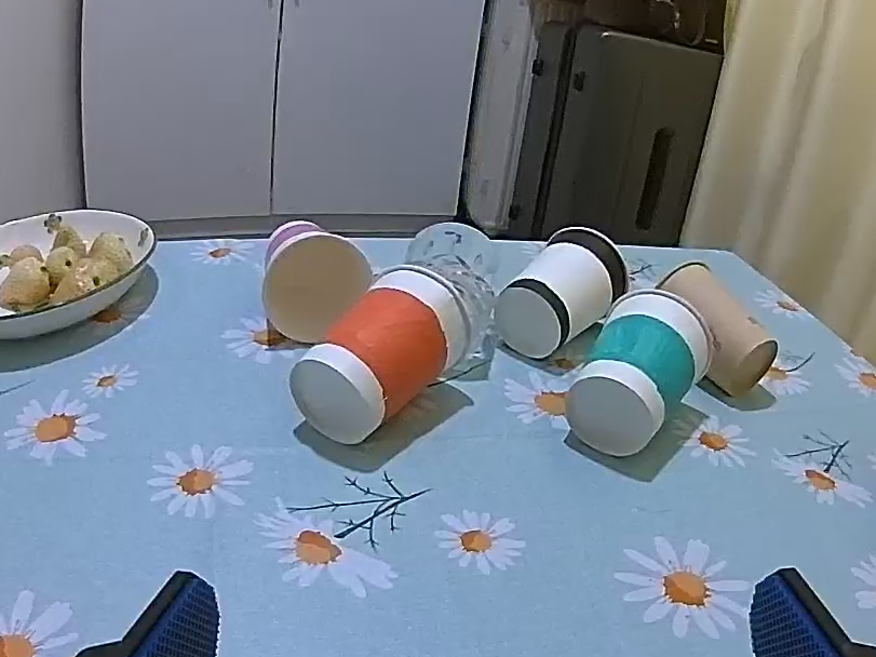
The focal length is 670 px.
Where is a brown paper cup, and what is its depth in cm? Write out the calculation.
Pixel: (724, 331)
Edge pixels: (666, 278), (759, 380)
Span in the image = √((759 − 666)² + (380 − 278)²) = 138 px
Real span ≈ 9.9 cm
Depth = focal length × real span / span in the image = 670 × 9.9 / 138 = 48.1 cm
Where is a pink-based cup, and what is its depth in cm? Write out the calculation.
Pixel: (313, 282)
Edge pixels: (267, 321), (342, 237)
Span in the image = √((342 − 267)² + (321 − 237)²) = 113 px
Real span ≈ 7.4 cm
Depth = focal length × real span / span in the image = 670 × 7.4 / 113 = 43.9 cm
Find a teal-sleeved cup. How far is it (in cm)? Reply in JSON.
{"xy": [637, 374], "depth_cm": 35.8}
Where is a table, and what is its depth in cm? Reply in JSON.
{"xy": [378, 644], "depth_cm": 25.5}
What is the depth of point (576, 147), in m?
1.261
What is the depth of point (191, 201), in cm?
154.3
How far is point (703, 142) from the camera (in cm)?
129.0
